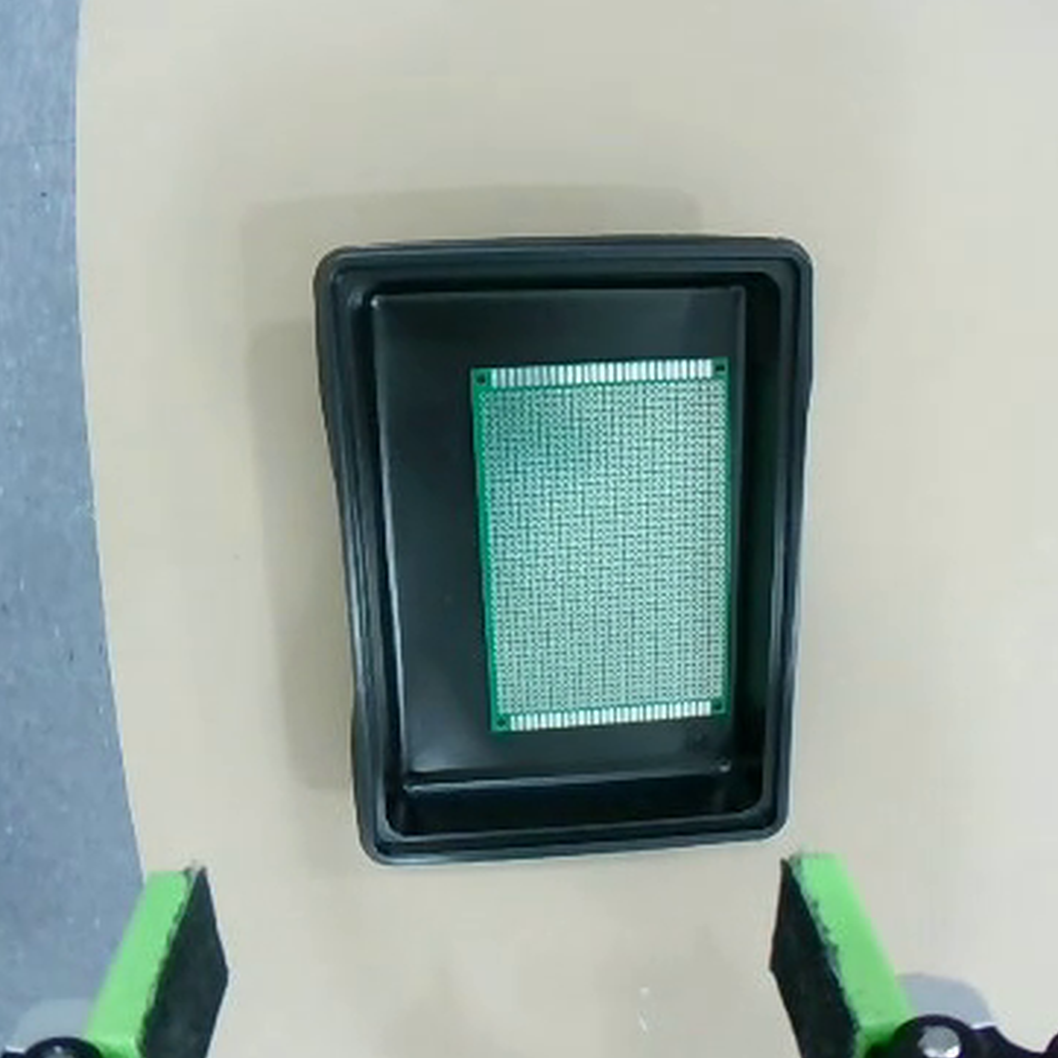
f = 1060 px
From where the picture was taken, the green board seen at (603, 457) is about 0.321 metres away.
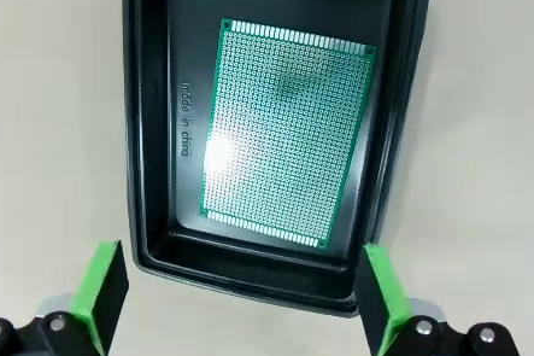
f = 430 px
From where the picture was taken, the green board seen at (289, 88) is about 0.222 metres away.
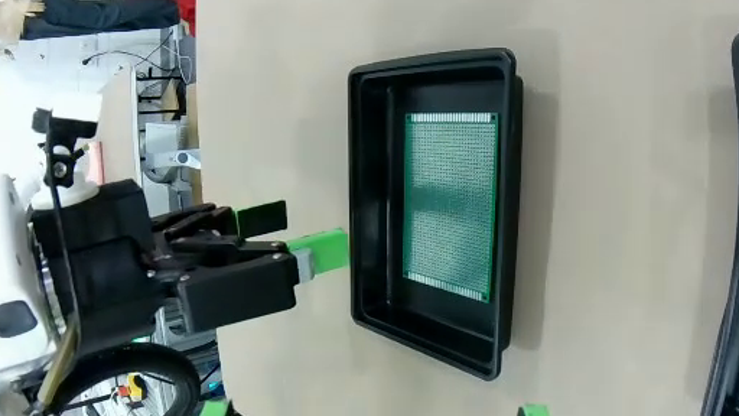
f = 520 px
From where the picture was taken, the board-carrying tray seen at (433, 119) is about 0.334 metres away.
